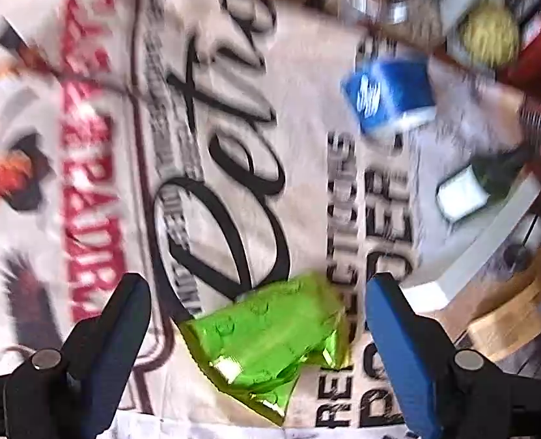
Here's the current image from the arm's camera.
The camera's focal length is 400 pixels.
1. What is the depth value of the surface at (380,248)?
around 10.8 inches
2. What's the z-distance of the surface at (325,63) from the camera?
around 12.5 inches
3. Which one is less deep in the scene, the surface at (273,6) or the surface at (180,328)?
the surface at (180,328)
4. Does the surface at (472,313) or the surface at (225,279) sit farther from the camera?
the surface at (472,313)
